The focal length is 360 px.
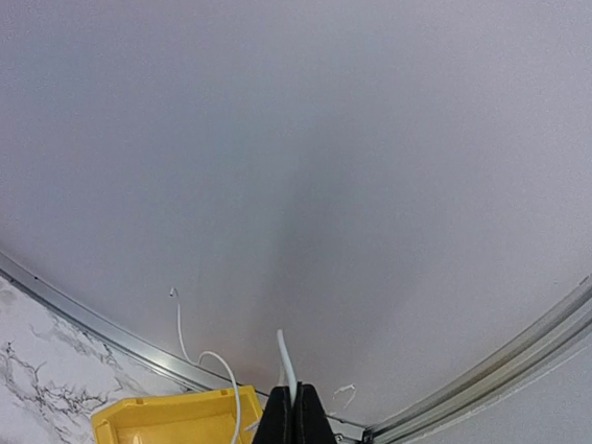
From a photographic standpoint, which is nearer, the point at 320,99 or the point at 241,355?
the point at 320,99

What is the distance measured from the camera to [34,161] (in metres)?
0.283

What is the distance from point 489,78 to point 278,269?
0.211 meters

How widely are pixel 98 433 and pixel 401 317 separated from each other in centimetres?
32.5

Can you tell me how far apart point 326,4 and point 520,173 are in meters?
0.159

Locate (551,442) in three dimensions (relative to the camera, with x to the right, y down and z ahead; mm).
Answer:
(219, 188, 214)

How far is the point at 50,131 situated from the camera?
0.257 metres

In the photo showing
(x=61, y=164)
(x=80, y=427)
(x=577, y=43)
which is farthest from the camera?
(x=80, y=427)

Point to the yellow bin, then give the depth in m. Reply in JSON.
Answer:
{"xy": [163, 435], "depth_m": 0.343}

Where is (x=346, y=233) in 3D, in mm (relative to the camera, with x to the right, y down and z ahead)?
(36, 8, 260)

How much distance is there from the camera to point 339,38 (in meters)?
0.181

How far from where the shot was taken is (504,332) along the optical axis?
11.44 inches

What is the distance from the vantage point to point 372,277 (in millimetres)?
280

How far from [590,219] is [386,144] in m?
0.170

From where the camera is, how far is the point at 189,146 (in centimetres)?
24.2

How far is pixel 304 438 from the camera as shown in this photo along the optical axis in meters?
0.067

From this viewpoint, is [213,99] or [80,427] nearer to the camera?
[213,99]

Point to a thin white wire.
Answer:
[286, 358]

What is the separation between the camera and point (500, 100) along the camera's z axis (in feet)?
0.590
